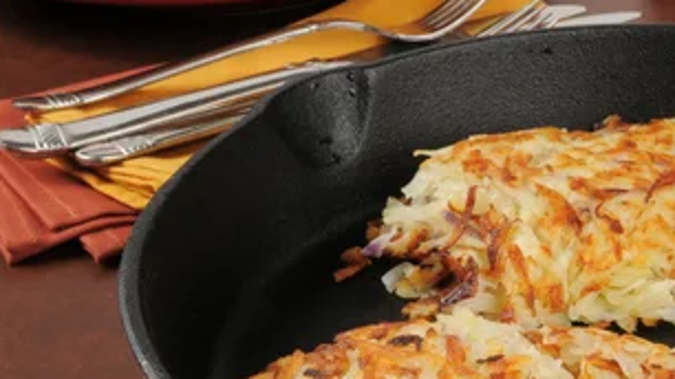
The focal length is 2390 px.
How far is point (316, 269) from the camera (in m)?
0.710
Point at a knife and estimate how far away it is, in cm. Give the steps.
Location: (215, 102)
Endpoints: (3, 146), (638, 14)
Span in the image = √((638 − 3)² + (146 − 14)²) = 649 px
True span ≈ 20.3 cm
Depth = focal length × true span / span in the image = 2390 × 20.3 / 649 = 74.8 cm
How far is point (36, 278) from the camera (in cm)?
71.6
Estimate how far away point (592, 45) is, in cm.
75.0
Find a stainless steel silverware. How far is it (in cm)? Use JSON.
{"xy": [283, 36], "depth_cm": 79.4}
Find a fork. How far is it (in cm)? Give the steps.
Location: (245, 100)
Endpoints: (78, 161), (576, 7)
Span in the image = √((576 − 78)² + (161 − 7)²) = 521 px
True span ≈ 16.4 cm
Depth = focal length × true span / span in the image = 2390 × 16.4 / 521 = 75.2 cm
